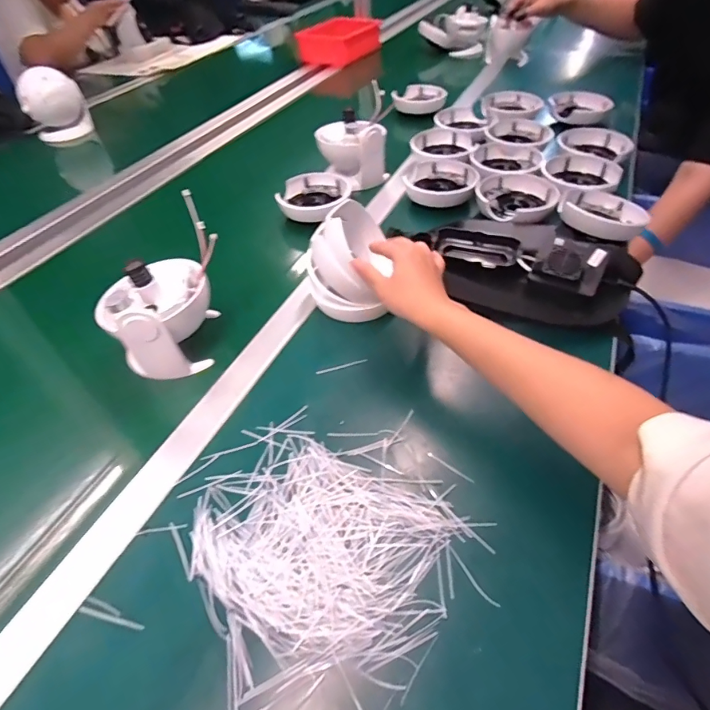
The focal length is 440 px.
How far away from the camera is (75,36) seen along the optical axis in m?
1.385

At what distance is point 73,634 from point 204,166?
4.049 ft

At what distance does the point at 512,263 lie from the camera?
0.567 m

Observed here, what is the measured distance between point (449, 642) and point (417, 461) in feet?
0.460

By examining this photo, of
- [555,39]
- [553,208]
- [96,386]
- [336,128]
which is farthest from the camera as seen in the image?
[555,39]

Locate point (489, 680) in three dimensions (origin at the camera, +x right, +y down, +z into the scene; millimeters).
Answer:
(94, 228, 310)

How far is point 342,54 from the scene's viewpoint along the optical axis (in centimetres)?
132.2

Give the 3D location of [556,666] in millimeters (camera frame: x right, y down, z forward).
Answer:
(140, 216, 306)

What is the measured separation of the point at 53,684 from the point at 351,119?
0.787m

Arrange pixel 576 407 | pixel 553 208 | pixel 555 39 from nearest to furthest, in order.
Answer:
pixel 576 407
pixel 553 208
pixel 555 39

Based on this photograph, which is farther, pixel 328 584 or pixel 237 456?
pixel 237 456

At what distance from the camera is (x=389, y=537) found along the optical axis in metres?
0.361

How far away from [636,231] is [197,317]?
1.856 feet

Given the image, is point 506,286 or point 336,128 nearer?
point 506,286

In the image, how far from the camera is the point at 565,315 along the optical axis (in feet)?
1.742

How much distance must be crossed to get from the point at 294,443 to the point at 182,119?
2393mm

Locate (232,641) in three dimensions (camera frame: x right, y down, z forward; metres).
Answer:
(-0.088, 0.205, 0.317)

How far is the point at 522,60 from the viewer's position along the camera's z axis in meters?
1.222

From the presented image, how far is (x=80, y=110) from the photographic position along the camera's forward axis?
1.019m

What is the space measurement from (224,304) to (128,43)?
94.3 centimetres

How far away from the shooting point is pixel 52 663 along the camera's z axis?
0.311 metres

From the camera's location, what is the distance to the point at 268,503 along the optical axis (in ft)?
1.264

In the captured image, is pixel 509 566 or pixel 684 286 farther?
pixel 684 286
